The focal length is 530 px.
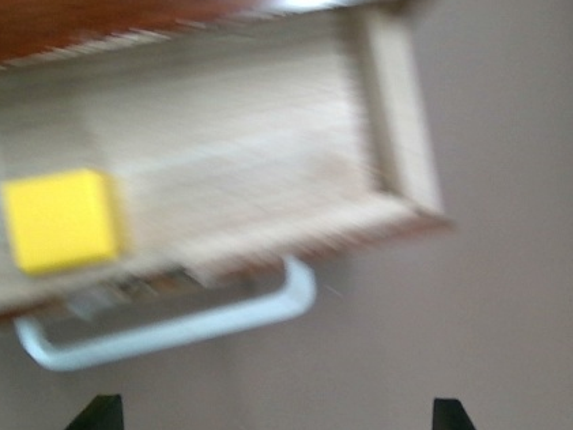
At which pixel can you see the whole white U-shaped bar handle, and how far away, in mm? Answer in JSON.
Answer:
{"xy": [173, 329], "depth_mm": 317}

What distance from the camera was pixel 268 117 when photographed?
0.350m

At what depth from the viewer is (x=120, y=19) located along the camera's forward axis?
254 mm

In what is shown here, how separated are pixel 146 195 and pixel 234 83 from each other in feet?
0.303

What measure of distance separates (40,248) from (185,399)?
229 millimetres

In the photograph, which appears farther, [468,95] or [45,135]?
[468,95]

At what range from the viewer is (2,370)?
452 mm

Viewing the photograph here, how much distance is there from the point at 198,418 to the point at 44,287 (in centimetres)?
22.2

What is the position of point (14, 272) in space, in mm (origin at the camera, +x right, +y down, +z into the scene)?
(-170, 36, 337)

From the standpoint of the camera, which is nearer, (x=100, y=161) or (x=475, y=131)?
(x=100, y=161)

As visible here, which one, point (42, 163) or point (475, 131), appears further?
point (475, 131)

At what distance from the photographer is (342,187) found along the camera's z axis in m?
0.356

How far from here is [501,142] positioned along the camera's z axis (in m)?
0.492

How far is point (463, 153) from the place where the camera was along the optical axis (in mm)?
489

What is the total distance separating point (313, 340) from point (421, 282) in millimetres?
113

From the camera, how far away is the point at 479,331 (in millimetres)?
489

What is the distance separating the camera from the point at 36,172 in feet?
1.108

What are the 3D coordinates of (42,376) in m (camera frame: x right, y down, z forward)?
(-0.206, 0.137, 0.455)
